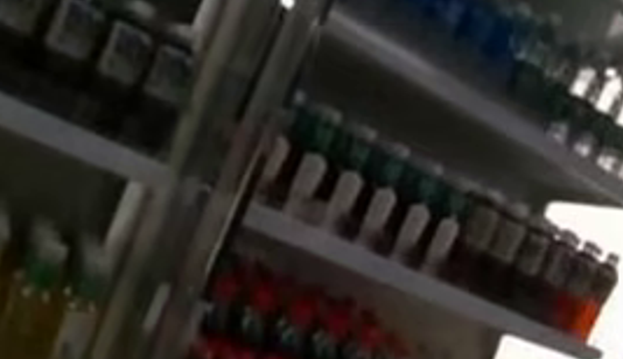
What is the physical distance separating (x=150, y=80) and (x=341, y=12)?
12.86 inches

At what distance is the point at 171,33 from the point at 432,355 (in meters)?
0.852

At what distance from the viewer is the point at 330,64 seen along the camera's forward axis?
147.0 centimetres

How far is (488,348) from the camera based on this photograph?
182.1 centimetres

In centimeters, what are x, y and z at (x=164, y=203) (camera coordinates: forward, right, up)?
(109.3, -20.4, -3.6)

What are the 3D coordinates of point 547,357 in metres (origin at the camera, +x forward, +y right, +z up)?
(1.680, 0.532, -0.401)

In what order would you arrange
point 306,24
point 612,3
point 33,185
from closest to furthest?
point 306,24 → point 33,185 → point 612,3

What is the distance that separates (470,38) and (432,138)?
285 millimetres

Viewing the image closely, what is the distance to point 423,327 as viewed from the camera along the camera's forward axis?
5.713 ft

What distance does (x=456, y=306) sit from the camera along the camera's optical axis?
135.8 cm

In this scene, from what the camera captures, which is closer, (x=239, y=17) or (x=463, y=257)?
(x=239, y=17)

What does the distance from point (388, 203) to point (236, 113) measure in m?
0.375

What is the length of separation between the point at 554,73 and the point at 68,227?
3.020 feet

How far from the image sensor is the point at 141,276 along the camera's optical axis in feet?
3.500

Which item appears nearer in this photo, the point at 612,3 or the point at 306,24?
the point at 306,24

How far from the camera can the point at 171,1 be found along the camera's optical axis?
1.344 m

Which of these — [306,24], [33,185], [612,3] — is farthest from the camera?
[612,3]

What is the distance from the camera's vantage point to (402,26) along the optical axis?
4.404ft

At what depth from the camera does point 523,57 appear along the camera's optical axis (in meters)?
1.442

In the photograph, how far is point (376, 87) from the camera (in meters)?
1.476

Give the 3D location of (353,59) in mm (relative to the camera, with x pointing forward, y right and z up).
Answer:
(1359, 75, 206)

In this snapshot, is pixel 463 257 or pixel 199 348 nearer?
pixel 199 348

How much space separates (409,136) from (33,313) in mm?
844
